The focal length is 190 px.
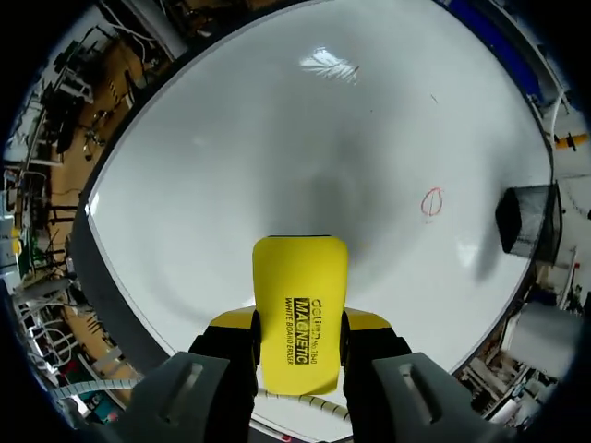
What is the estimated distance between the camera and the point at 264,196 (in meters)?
0.159

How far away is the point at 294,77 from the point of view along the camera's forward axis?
15.2cm

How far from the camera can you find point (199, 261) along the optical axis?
0.163 meters

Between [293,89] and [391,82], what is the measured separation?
4.21 inches

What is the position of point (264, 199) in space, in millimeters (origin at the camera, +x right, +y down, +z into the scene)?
(-30, -22, 159)

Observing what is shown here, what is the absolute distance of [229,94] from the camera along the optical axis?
0.506 feet

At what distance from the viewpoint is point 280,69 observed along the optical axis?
15.2cm

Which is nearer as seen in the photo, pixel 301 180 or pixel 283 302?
pixel 283 302

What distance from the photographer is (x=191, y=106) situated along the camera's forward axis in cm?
15.5

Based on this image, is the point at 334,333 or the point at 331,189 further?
the point at 331,189

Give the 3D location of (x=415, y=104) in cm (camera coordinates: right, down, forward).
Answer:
(12.2, -12.9, 15.1)

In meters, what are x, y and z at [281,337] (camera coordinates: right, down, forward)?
(-0.010, 0.056, 0.086)

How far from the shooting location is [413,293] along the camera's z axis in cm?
16.2

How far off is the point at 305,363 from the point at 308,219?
108 millimetres

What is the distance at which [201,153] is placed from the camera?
158mm

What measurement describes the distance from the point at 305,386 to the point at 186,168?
20.1 centimetres

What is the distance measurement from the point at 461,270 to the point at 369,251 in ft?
0.411

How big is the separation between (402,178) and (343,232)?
0.243 feet

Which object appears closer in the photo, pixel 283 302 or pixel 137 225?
pixel 283 302

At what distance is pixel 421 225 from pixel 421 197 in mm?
27

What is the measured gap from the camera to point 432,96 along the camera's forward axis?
150 mm
